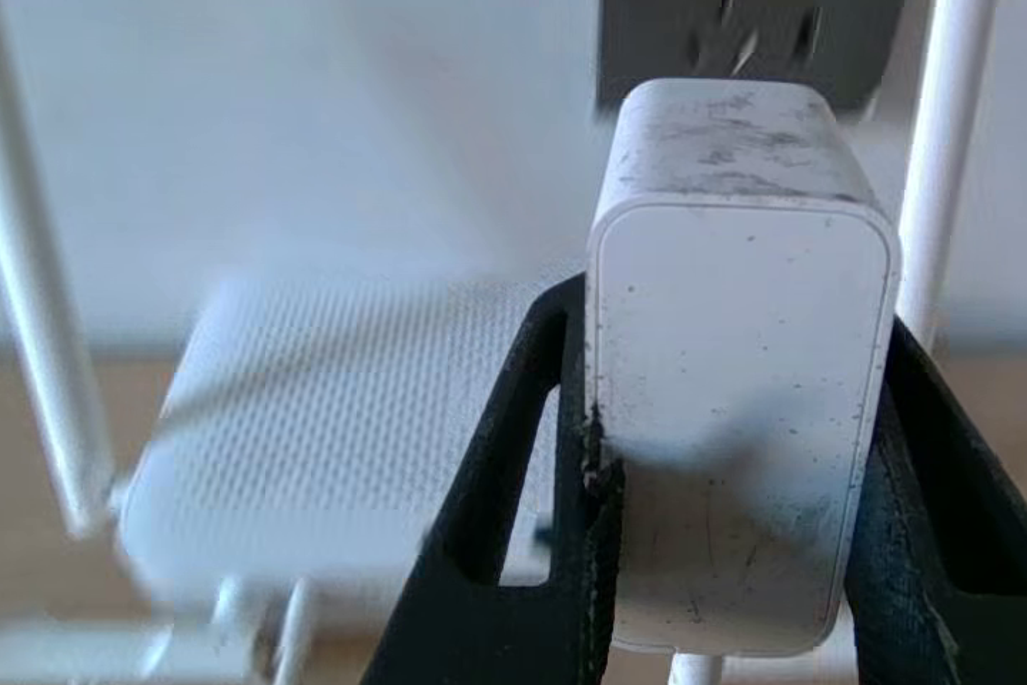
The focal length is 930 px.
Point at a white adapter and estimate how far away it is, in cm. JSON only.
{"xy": [741, 254], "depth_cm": 8.6}
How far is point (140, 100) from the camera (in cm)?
27.6
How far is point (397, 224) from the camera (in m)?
0.314
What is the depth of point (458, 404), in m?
0.283
